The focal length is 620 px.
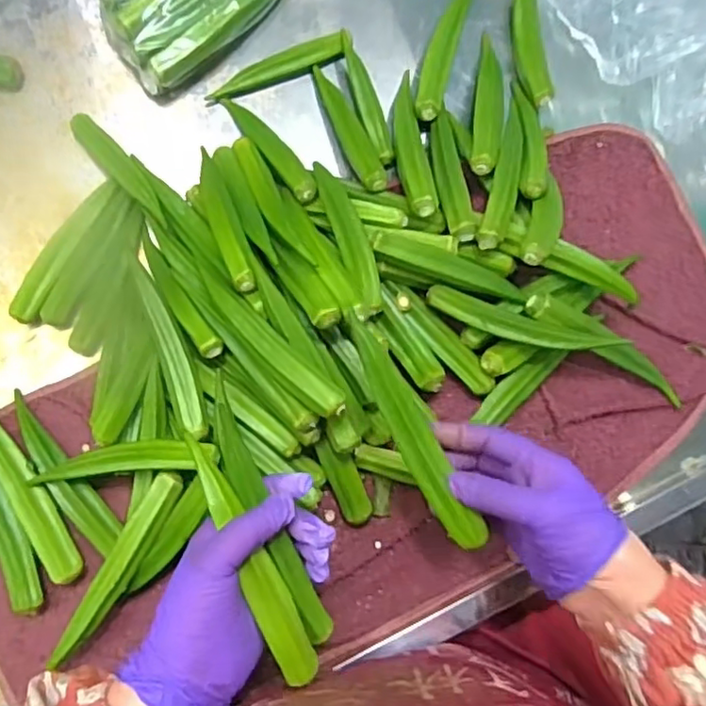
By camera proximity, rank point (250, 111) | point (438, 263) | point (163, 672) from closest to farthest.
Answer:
point (163, 672)
point (438, 263)
point (250, 111)

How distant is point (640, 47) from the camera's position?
563 millimetres

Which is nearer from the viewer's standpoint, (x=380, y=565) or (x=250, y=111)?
(x=380, y=565)

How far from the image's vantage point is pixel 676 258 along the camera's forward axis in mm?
555

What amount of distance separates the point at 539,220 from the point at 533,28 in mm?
194

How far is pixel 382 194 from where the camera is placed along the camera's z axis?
50.0cm

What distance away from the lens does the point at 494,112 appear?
0.526m

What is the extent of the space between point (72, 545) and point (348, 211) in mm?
317

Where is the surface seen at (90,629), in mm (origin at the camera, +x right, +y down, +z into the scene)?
(-178, 187, 396)

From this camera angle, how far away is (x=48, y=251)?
0.458 metres

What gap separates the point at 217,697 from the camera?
0.319 m

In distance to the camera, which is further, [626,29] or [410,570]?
[626,29]

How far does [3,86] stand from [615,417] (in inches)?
22.50

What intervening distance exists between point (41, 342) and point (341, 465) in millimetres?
255

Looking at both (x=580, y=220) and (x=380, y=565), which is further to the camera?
(x=580, y=220)

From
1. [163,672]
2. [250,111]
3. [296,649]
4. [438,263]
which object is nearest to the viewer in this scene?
[163,672]

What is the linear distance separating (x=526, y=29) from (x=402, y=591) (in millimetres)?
473

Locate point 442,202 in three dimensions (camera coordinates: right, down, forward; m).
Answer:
(0.066, -0.119, 0.500)

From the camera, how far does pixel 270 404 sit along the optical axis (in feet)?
1.404

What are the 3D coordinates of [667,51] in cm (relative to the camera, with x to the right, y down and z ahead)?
(25.9, -25.5, 56.7)

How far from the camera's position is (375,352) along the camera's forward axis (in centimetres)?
38.0

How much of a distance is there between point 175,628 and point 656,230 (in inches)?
18.99

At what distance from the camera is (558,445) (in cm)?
50.9
